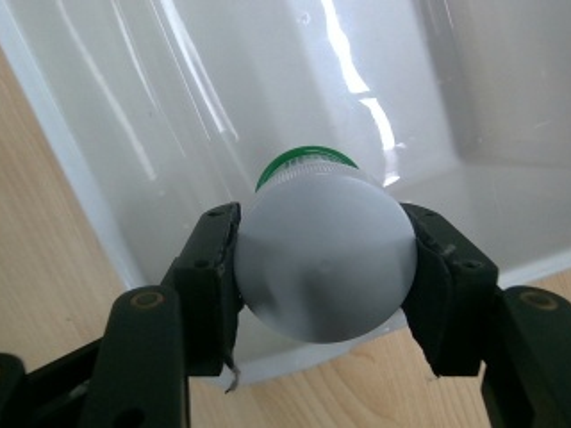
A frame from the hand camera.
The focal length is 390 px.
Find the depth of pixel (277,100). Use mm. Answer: Looks like 218 mm.
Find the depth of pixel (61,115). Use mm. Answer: Looks like 221 mm.
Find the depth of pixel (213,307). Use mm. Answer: Looks like 74 mm.
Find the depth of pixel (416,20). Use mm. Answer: Looks like 209 mm.
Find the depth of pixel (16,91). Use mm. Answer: Looks like 219 mm.
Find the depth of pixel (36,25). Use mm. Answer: Looks like 209 mm.
